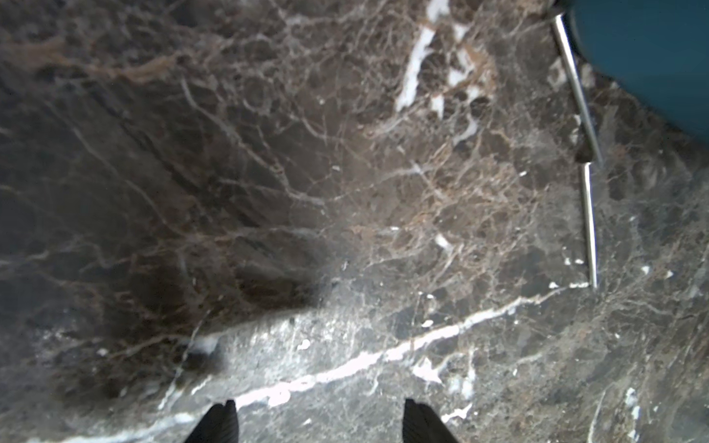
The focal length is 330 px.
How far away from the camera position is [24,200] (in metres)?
0.072

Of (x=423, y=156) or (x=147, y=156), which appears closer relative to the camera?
(x=147, y=156)

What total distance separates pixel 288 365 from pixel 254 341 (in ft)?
0.053

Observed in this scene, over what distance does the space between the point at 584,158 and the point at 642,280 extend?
0.102 m

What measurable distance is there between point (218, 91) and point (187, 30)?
0.015 meters

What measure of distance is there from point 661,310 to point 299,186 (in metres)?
0.257

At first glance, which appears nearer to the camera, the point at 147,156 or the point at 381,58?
the point at 147,156

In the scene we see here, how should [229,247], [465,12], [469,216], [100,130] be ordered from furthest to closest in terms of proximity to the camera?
[469,216], [465,12], [229,247], [100,130]

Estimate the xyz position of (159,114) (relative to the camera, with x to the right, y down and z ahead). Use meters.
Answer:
(-0.051, -0.026, 0.082)

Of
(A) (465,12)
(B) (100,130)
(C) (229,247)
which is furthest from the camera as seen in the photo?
(A) (465,12)

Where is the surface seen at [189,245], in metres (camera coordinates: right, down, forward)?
(-0.048, 0.006, 0.091)

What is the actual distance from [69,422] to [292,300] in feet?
0.236

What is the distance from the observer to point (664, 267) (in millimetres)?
220

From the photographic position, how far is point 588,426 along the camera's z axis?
0.738ft

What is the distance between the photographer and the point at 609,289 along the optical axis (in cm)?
19.8

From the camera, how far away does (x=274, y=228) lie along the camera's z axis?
10.2cm

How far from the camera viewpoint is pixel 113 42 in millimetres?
75

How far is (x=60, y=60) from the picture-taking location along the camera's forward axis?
0.231 ft

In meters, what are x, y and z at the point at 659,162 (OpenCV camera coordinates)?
(0.158, -0.029, 0.191)

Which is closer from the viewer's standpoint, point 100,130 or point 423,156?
point 100,130

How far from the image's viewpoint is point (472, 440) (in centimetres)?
17.3

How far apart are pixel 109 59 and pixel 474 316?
0.157 meters

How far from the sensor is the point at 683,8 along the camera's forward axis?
3.96 inches
